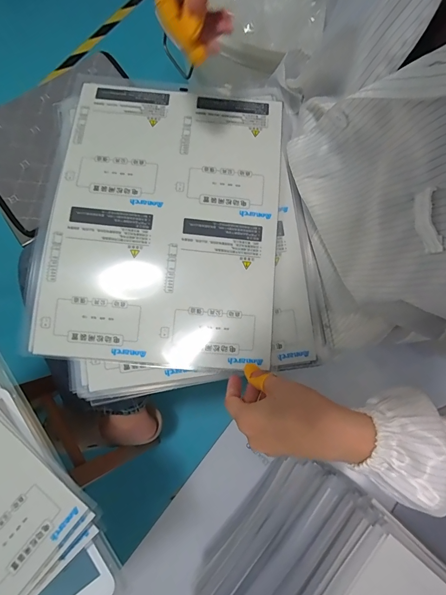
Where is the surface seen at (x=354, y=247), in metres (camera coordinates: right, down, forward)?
(0.134, -0.051, 0.339)

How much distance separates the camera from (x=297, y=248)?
422 mm

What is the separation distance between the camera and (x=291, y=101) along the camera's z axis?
46.6cm

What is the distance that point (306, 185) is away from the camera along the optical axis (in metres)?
0.376

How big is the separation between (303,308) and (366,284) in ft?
0.334

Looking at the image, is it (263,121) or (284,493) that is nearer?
(263,121)

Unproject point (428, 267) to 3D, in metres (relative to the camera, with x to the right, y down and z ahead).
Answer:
(0.154, -0.022, 0.250)

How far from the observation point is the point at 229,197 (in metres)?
0.425

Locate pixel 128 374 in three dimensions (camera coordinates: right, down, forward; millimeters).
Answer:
(-111, 91, 390)

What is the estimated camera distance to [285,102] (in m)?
0.472

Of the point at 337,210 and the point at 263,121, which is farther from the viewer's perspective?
the point at 263,121

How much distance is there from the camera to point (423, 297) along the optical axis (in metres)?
0.263

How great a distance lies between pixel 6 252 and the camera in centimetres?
114.2

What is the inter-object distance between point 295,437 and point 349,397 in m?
0.797

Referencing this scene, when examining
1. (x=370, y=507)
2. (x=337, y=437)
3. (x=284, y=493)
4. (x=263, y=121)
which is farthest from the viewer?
(x=284, y=493)

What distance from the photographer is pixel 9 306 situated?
3.471ft

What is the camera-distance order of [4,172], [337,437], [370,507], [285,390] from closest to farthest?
[337,437]
[285,390]
[370,507]
[4,172]

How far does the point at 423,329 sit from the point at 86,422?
2.178ft

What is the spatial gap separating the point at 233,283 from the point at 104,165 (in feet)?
0.728

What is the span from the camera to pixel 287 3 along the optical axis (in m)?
0.587

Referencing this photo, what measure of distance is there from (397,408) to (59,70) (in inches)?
58.17

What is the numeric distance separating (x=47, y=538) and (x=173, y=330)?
268 millimetres
